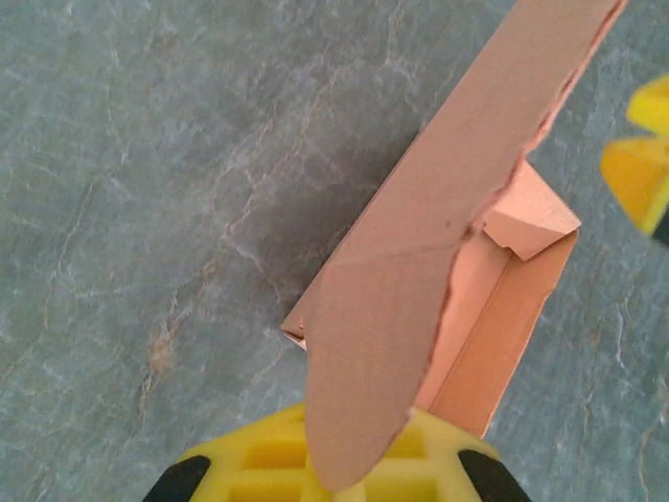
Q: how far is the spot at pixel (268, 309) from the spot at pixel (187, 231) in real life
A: 5.6 centimetres
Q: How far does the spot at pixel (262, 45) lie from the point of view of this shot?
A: 22.3 centimetres
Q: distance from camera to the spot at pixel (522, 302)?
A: 21.1 centimetres
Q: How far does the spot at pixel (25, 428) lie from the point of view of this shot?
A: 17.3 centimetres
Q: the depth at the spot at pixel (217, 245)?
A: 20.6 centimetres
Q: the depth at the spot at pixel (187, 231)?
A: 20.2 centimetres
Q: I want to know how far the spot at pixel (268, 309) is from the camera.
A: 21.2 centimetres
